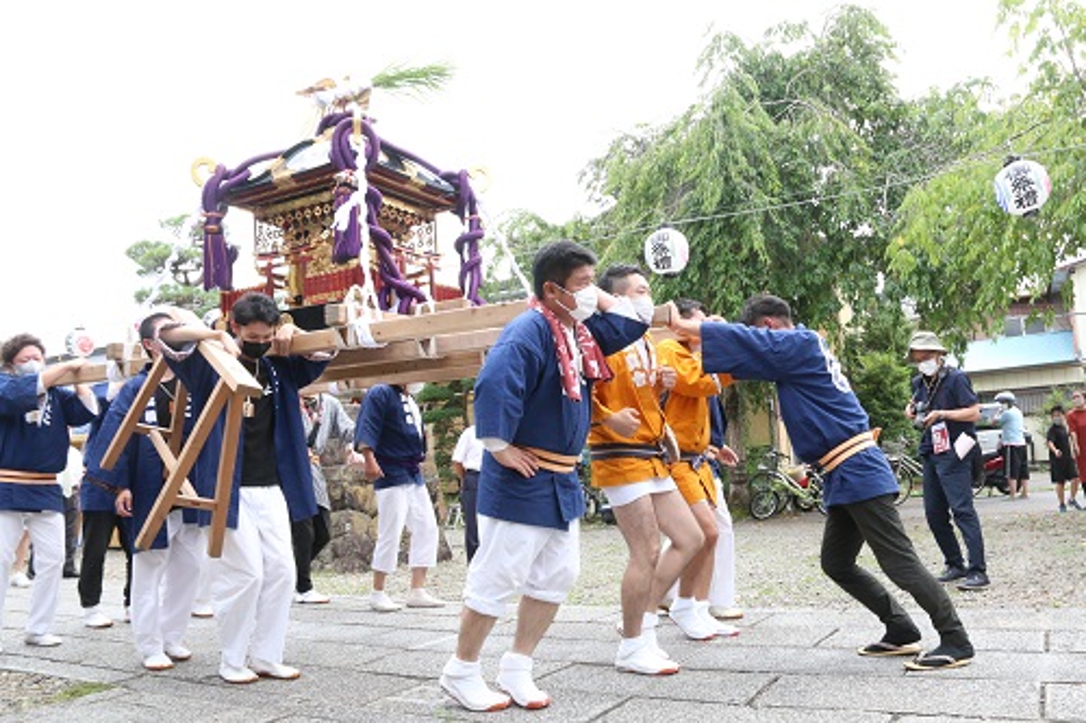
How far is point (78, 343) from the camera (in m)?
5.47
